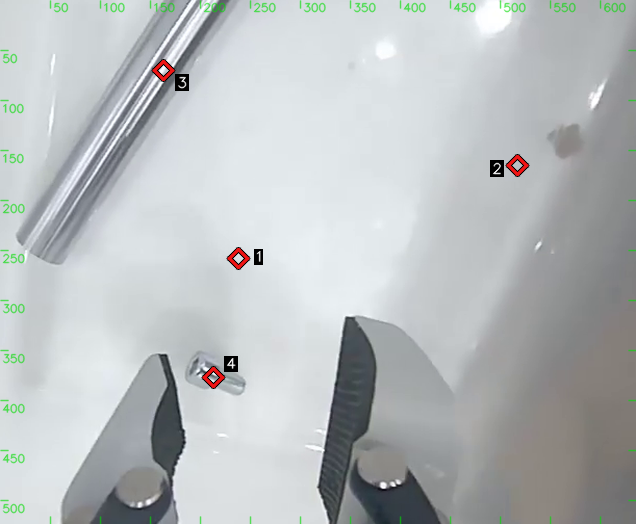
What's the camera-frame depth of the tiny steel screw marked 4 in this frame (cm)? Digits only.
18.3

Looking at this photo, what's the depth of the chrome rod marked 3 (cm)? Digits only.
15.3

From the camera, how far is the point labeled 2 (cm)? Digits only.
18.7

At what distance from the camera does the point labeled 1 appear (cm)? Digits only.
17.8

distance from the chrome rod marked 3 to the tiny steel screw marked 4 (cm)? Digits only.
10.6

